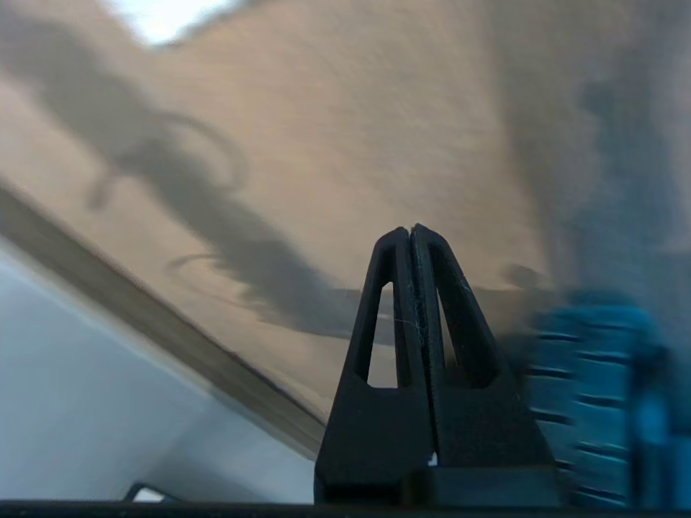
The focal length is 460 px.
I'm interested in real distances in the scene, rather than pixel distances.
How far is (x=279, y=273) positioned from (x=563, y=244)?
0.290 meters

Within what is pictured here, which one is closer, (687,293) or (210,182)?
(687,293)

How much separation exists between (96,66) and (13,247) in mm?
347

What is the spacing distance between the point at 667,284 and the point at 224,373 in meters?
0.663

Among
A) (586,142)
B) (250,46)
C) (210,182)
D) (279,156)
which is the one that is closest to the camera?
(586,142)

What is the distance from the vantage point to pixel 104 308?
2.115ft

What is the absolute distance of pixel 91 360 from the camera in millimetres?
645

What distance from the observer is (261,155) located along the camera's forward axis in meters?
0.338

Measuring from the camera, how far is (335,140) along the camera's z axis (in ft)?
0.962

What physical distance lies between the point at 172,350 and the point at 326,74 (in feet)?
1.880

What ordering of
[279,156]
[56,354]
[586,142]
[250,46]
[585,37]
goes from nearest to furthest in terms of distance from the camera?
[585,37], [586,142], [250,46], [279,156], [56,354]

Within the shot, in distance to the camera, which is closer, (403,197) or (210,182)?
(403,197)

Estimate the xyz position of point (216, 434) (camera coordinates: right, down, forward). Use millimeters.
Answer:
(-214, 293, 783)

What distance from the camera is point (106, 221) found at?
561 mm

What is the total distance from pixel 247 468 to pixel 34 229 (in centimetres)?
52.6

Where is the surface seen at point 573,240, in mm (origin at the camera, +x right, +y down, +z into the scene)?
(138, -11, 272)

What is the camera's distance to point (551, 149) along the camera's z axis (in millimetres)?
229

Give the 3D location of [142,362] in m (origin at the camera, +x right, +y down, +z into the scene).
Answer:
(-0.295, 0.151, 0.692)

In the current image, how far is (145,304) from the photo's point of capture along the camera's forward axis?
67.9 cm

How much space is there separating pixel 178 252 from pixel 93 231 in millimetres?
132

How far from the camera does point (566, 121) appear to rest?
0.214 meters

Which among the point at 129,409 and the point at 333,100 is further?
the point at 129,409

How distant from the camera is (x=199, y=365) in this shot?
29.20 inches
